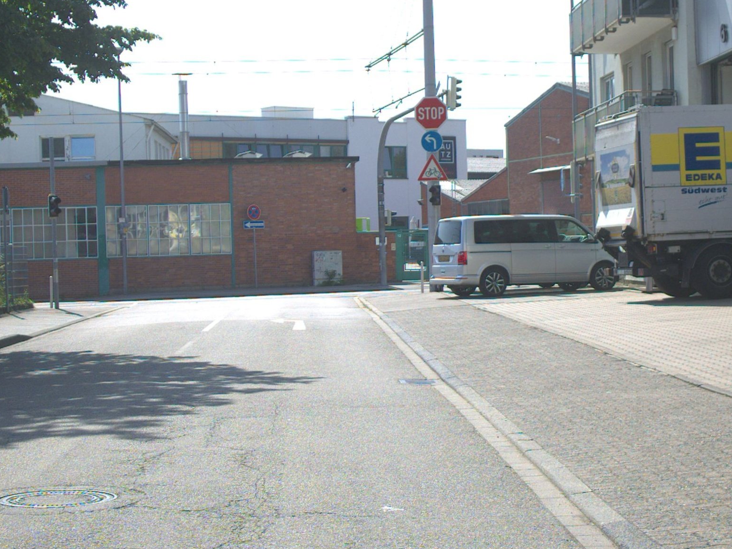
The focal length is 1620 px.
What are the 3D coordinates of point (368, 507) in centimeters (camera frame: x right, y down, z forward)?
(2, 133, 932)

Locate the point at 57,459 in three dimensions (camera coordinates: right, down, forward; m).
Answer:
(-2.16, 1.28, 11.28)

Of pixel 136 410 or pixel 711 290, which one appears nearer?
pixel 136 410

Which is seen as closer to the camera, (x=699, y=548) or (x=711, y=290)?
(x=699, y=548)

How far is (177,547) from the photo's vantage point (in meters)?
8.08

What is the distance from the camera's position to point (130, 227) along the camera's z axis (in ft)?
205

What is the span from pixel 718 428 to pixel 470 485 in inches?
104

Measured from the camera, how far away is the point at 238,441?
40.7ft

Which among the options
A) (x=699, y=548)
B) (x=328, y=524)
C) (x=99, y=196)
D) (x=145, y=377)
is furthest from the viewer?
(x=99, y=196)

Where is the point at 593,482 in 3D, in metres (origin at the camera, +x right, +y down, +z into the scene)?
(1.40, 1.28, 10.08)

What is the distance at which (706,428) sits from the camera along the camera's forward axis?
1212 cm

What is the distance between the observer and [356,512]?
361 inches

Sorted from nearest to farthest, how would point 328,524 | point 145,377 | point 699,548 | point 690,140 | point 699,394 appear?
point 699,548, point 328,524, point 699,394, point 145,377, point 690,140

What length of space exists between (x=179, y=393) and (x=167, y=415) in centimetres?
209

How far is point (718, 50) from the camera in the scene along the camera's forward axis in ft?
113

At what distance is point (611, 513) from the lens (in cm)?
891

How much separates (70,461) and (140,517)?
242 centimetres

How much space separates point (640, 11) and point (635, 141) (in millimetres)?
5284

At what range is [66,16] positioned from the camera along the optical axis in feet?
77.3

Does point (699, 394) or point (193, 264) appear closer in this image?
point (699, 394)

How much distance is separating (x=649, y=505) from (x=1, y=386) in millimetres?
10944

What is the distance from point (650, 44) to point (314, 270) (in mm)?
26671

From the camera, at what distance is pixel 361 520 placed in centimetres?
887
